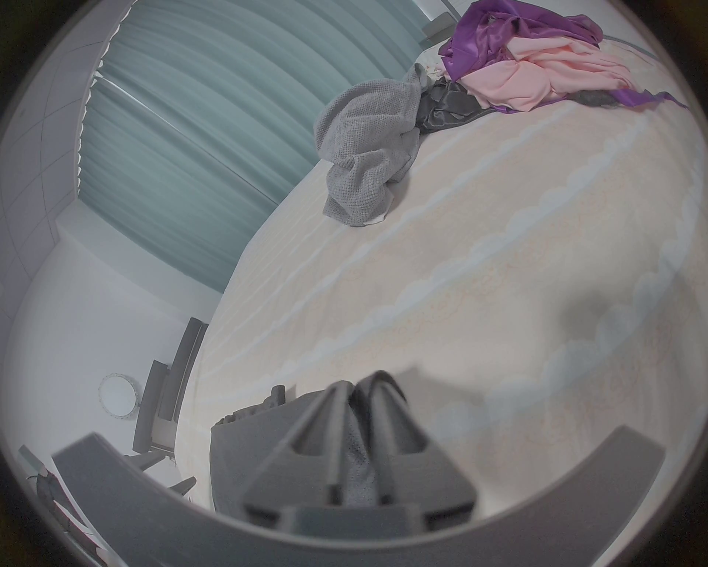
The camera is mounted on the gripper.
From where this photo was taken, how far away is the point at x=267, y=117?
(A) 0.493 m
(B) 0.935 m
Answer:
(B) 0.935 m
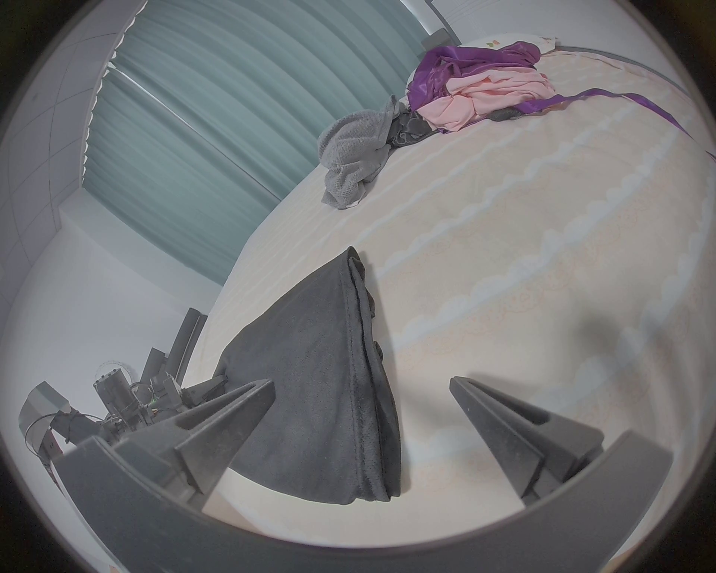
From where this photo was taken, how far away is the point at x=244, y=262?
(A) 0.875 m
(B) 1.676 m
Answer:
(A) 0.875 m
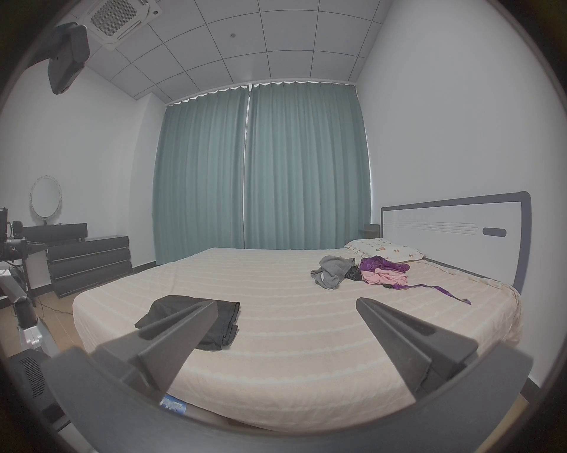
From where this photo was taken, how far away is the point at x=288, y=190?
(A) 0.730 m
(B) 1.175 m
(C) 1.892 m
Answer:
(C) 1.892 m
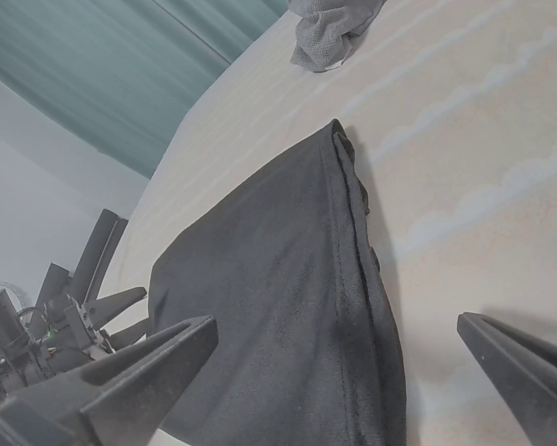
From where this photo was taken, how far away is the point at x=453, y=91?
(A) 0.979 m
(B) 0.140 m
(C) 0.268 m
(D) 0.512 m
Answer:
(B) 0.140 m
